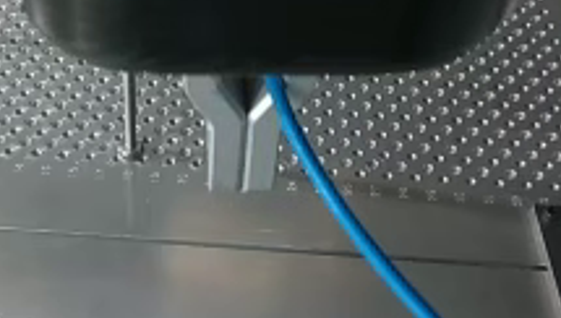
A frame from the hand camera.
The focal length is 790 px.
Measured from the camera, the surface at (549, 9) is 75cm away.
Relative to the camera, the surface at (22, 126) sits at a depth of 59cm.
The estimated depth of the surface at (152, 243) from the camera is 53cm.
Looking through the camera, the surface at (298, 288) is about 53cm away.
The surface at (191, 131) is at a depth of 61cm.
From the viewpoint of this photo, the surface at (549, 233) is 58cm away.
